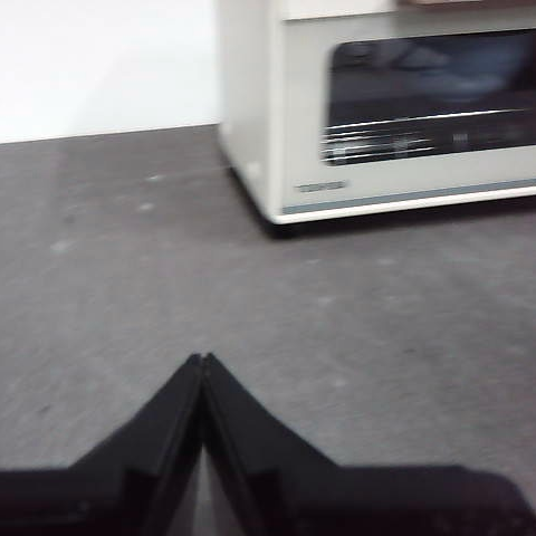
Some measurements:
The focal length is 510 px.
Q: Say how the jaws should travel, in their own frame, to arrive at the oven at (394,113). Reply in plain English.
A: It's 14.0 centimeters to the right, 4.7 centimeters up and 28.4 centimeters forward.
